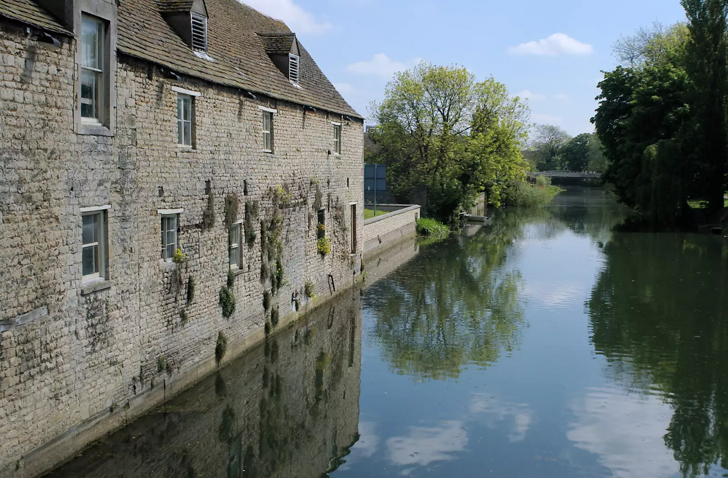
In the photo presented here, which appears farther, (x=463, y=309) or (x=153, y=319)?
(x=463, y=309)

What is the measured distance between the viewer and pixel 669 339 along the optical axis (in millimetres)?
16969

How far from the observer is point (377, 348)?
16.4 meters

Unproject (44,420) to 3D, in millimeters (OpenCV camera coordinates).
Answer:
(-4089, 2320, 8703)

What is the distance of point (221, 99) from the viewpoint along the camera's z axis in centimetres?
1383

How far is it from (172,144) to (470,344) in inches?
342

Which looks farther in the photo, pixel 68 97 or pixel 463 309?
pixel 463 309

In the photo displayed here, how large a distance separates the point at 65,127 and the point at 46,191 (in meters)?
0.94

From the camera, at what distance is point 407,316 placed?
774 inches

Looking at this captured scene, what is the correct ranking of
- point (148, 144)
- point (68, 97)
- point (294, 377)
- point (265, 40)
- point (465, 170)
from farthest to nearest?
point (465, 170) > point (265, 40) > point (294, 377) > point (148, 144) > point (68, 97)

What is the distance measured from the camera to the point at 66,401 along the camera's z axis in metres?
9.14

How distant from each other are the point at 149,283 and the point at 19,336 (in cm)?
308

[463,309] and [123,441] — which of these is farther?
[463,309]

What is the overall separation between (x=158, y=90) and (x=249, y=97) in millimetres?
3601

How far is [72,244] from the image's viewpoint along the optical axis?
9.24 meters

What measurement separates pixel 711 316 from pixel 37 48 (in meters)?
18.2

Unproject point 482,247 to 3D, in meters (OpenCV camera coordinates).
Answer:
(6.20, 0.44, 35.44)

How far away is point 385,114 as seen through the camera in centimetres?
4691

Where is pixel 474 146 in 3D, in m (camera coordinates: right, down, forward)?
(7.27, -6.07, 44.62)

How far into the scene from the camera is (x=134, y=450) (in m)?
9.88

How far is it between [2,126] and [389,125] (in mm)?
39511

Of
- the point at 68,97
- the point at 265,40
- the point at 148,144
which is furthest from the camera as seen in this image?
the point at 265,40

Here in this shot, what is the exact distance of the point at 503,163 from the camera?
150ft
